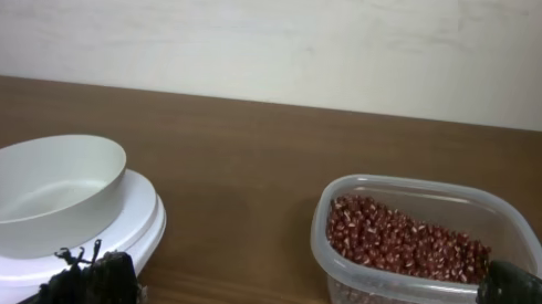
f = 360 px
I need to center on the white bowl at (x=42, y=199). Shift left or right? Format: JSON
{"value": "left"}
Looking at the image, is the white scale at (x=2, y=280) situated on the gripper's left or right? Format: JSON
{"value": "left"}
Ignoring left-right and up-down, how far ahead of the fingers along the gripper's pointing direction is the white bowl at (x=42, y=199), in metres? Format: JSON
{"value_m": 0.192}
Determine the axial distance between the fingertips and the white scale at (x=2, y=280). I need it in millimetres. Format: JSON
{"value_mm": 113}
